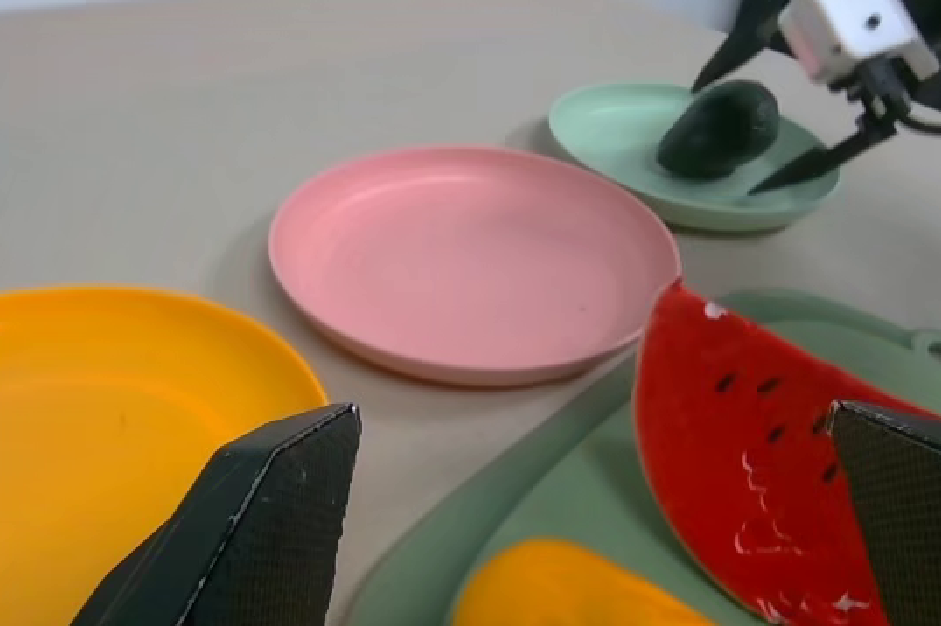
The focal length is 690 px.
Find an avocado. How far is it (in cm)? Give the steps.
Pixel: (730, 126)
Opposite edges: (662, 165), (774, 97)
Size in pixels = sqrt((774 - 662)**2 + (165 - 97)**2) = 131 px
Real size ~ 7.5 cm
Depth = focal length * real size / size in pixels = 690 * 7.5 / 131 = 39.5 cm
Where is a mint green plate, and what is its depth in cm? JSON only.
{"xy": [609, 126], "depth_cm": 48.1}
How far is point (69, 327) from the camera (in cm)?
26.1
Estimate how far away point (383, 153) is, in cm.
37.6
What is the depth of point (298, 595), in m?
0.08
